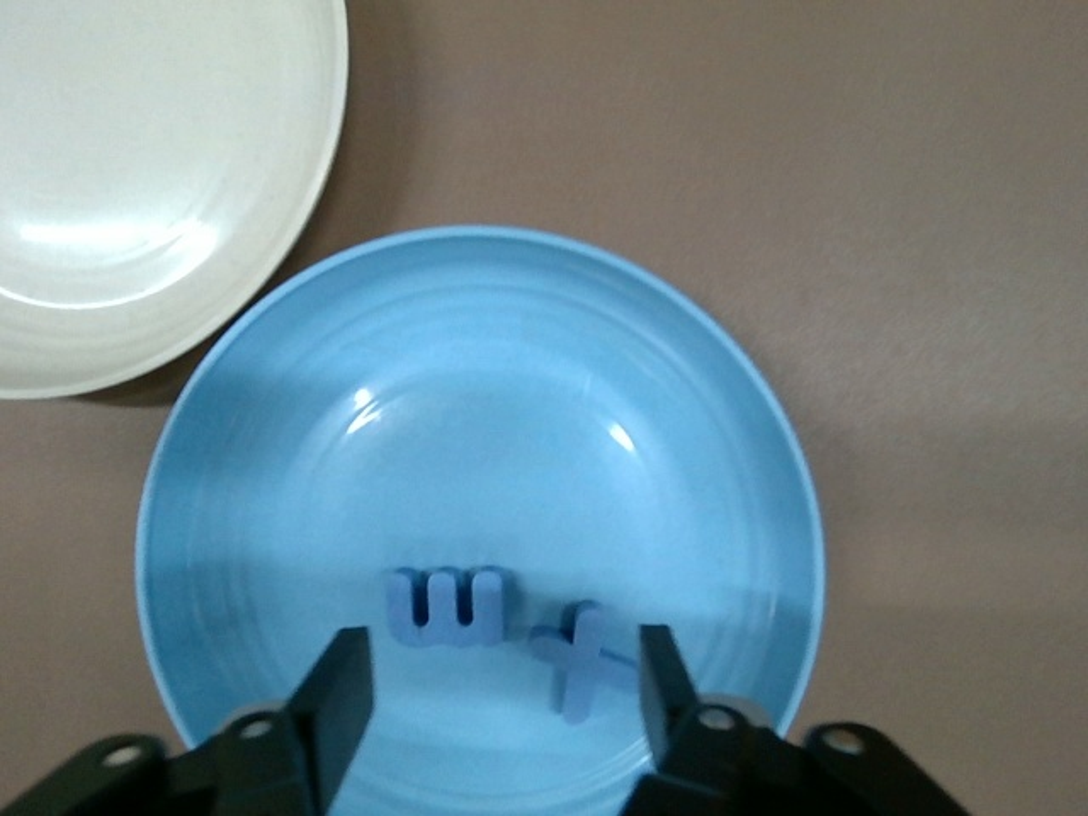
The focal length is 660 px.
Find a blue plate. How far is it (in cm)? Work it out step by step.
Location: (476, 390)
Endpoints: (138, 521), (820, 521)
Apparent size = 820 - 138 = 682 px
Real size ≈ 19.6 cm
Depth = focal length × real size / apparent size = 660 × 19.6 / 682 = 19.0 cm
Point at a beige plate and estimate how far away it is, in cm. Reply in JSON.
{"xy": [138, 152], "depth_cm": 21.2}
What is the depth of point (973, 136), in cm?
20.1
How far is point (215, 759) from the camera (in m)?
0.10
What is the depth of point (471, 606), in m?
0.21
